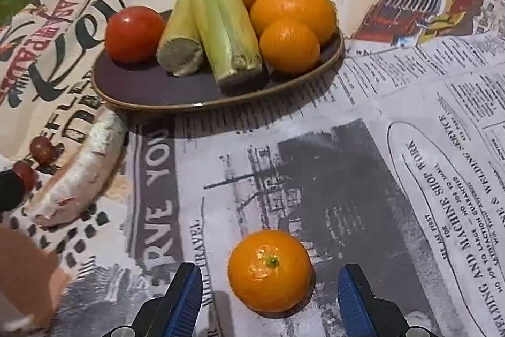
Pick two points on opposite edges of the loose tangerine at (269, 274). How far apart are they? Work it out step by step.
True span ~ 3.3 cm
Edges: (242, 302), (301, 243)
Apparent span = sqrt((301 - 242)**2 + (302 - 243)**2) = 83 px
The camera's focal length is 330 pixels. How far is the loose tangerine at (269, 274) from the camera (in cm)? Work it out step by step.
Depth = focal length * true span / apparent span = 330 * 3.3 / 83 = 13.1 cm
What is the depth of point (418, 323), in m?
0.12
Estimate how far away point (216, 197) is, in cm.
16.7
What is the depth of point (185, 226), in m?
0.16
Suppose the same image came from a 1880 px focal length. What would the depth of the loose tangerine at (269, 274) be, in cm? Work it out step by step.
Depth = focal length * true span / apparent span = 1880 * 3.3 / 83 = 74.7 cm
